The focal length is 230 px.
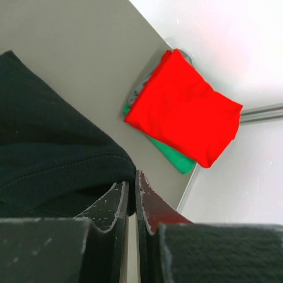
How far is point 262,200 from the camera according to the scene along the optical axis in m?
0.490

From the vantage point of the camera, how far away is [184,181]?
58.8 centimetres

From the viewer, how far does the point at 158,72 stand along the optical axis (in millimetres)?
483

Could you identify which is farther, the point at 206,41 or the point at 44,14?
the point at 206,41

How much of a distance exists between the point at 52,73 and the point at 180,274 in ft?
1.463

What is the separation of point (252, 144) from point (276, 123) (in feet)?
0.255

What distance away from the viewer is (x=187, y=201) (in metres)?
0.638

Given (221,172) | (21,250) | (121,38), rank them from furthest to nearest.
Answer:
(221,172), (121,38), (21,250)

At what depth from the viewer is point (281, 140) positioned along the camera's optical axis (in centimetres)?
54.4

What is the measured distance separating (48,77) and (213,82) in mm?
415

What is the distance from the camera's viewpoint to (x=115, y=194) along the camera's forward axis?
0.101 metres

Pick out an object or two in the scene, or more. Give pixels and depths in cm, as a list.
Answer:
- folded red t-shirt (182, 112): 49.2 cm
- black t-shirt (20, 135): 26.2 cm
- green t-shirt (173, 157): 54.0 cm

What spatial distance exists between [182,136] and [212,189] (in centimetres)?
20.1

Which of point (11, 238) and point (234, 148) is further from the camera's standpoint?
point (234, 148)

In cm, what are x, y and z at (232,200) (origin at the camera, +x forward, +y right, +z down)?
(54.2, 21.4, 13.8)

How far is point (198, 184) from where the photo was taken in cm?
64.4

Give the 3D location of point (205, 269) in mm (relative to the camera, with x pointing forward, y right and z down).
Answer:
(30, 8, 17)

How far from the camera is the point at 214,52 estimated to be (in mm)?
535
